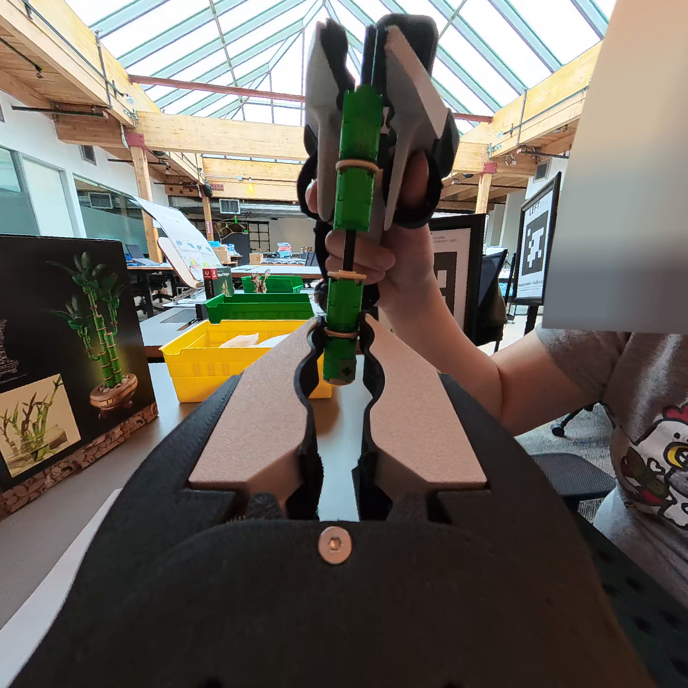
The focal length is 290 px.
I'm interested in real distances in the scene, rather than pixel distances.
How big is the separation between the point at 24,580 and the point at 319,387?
368 mm

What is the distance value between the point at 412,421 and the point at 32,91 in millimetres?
7467

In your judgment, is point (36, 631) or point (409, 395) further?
point (36, 631)

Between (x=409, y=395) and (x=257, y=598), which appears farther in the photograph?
(x=409, y=395)

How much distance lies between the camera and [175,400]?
0.507 m

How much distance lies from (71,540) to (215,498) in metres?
0.326

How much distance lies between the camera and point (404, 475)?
0.066 meters

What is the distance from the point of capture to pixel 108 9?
156.77 inches

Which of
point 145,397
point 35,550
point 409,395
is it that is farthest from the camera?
point 145,397

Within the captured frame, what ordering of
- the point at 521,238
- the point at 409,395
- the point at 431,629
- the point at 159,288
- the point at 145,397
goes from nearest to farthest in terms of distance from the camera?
1. the point at 431,629
2. the point at 409,395
3. the point at 145,397
4. the point at 521,238
5. the point at 159,288

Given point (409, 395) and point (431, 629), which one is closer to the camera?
point (431, 629)

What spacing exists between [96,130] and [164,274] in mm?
3122

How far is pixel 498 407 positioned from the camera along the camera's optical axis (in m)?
0.349

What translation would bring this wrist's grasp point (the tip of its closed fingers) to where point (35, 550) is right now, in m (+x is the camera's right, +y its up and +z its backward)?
(-0.267, -0.193, -0.098)

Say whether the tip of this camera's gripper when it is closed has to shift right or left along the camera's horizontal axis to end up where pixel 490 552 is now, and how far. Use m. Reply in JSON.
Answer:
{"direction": "right", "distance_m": 0.025}

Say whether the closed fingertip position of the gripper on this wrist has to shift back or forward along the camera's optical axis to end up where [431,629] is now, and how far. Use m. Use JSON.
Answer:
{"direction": "back", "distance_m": 0.112}

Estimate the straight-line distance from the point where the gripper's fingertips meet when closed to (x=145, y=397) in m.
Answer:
0.417

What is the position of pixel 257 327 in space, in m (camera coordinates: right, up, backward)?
(-0.199, 0.037, -0.662)

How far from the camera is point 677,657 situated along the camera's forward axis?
175 mm

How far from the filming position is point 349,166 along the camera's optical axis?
11.0cm

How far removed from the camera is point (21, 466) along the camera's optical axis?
0.288 m

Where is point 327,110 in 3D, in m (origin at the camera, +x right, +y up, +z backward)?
(-0.007, 0.100, -0.123)

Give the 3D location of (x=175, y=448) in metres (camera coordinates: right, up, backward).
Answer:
(-0.042, -0.026, -0.071)

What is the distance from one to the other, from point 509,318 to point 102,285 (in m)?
4.934

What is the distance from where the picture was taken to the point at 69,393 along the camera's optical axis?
32.7 centimetres

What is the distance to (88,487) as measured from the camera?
1.038 ft

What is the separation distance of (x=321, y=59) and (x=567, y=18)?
274.65 inches
